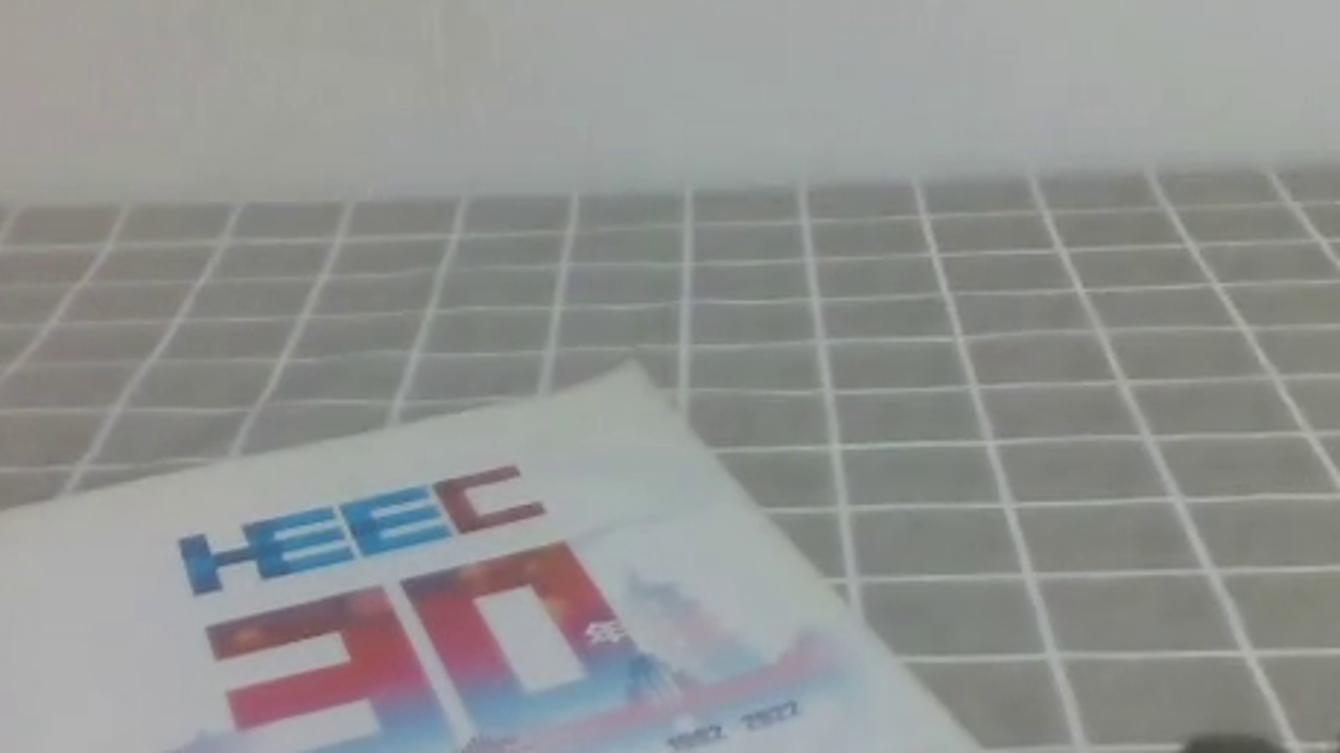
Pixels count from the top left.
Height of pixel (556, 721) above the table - 16 mm
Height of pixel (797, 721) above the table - 17 mm
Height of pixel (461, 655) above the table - 17 mm
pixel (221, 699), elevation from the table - 16 mm
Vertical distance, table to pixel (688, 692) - 16 mm
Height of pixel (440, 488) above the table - 18 mm
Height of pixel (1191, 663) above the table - 0 mm
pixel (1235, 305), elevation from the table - 0 mm
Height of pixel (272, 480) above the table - 18 mm
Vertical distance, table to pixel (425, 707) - 17 mm
